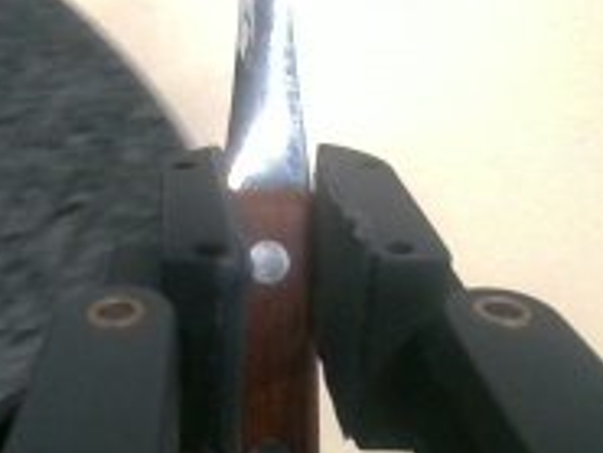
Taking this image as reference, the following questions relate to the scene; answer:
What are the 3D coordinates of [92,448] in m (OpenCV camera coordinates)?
(-0.018, 0.019, 0.057)

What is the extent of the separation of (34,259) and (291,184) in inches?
2.27

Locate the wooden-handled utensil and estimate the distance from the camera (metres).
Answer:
(272, 360), 0.098 metres

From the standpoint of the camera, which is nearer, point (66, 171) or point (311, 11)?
point (66, 171)

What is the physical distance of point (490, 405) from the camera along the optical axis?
2.68 inches

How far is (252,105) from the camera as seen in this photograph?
0.107 meters

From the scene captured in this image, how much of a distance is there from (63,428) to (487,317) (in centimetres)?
4.7

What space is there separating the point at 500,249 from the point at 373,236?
0.369 ft

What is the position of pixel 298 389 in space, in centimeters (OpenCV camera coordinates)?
(-0.1, 2.3, 9.8)

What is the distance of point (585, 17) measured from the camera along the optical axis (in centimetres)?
23.1

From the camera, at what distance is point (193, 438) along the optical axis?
0.087 m

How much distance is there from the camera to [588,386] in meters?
0.070

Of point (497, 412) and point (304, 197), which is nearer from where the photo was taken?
point (497, 412)

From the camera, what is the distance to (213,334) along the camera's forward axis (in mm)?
84

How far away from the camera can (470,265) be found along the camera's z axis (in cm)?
18.7

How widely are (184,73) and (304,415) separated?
104 mm

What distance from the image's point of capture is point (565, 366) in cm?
7.2

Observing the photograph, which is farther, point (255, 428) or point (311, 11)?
point (311, 11)
